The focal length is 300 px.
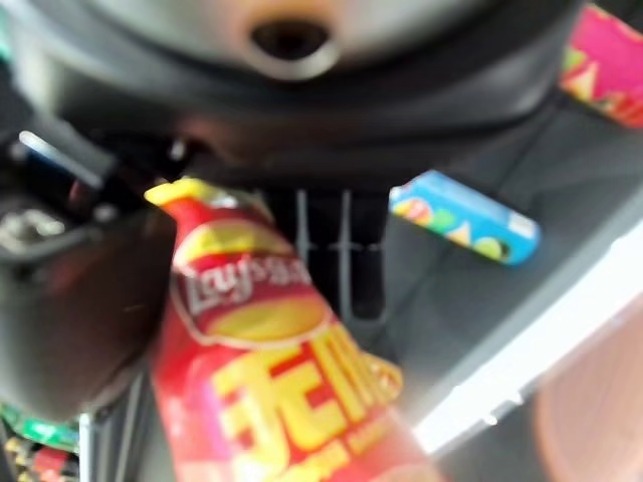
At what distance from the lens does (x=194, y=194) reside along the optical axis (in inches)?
3.59

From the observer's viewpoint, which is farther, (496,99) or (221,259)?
(221,259)

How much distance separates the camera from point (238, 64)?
4.5 cm

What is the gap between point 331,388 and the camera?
0.215 ft

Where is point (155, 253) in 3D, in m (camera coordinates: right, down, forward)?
(-0.035, 0.000, 0.064)

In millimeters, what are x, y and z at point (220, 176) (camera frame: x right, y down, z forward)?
(-24, -18, 72)

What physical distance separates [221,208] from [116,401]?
0.057 meters

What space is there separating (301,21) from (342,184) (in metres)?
0.040

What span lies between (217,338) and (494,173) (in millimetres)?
395

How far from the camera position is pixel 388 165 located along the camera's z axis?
0.217ft

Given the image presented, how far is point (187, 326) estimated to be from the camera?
72mm

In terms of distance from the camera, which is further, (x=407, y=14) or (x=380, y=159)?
(x=380, y=159)

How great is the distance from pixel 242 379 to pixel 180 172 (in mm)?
45

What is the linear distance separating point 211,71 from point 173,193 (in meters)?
0.054

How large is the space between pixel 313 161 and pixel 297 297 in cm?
3.4

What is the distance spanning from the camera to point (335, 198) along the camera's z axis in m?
0.116

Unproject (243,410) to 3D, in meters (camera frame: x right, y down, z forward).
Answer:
(-0.015, 0.032, 0.062)

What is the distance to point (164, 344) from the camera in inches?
2.93

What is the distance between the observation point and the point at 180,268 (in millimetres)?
77

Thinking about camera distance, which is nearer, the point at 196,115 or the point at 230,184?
the point at 196,115

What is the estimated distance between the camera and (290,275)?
0.267ft
